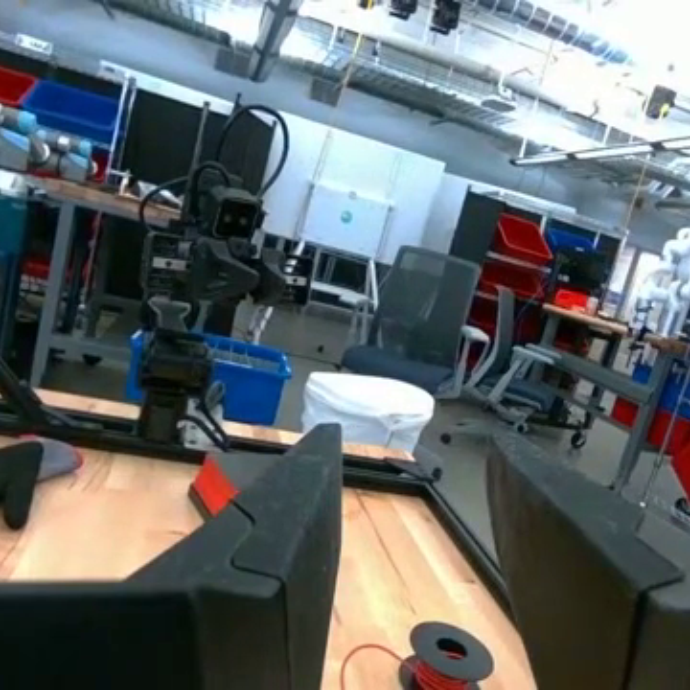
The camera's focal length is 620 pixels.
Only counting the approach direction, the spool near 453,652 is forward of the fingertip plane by 27.4 cm.
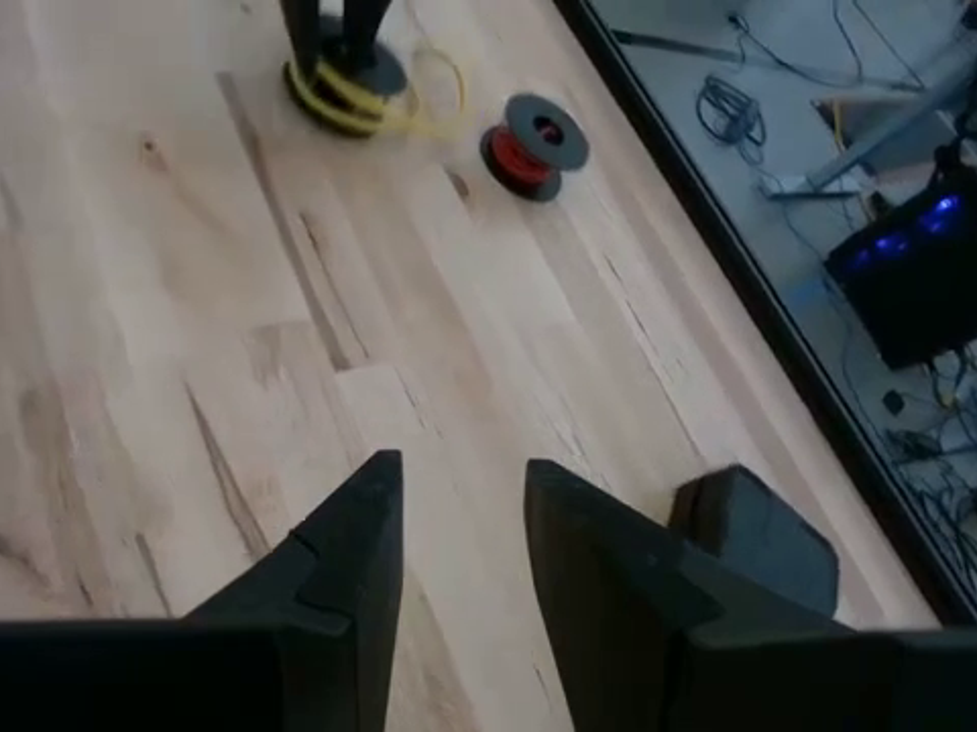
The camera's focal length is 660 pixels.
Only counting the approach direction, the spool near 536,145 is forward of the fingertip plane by 35.6 cm.
